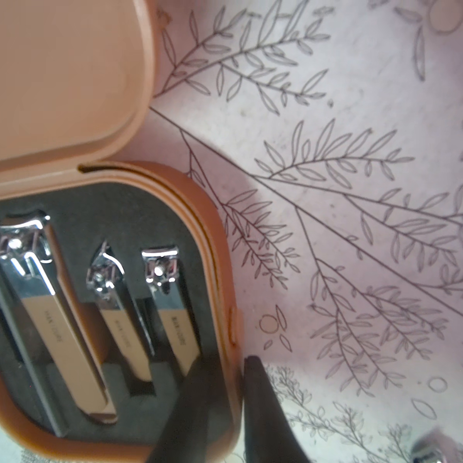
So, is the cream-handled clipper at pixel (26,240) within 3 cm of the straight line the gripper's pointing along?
No
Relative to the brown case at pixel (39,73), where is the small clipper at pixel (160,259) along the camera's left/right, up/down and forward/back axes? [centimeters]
right: 3.2, down: 5.0, forward: 0.9
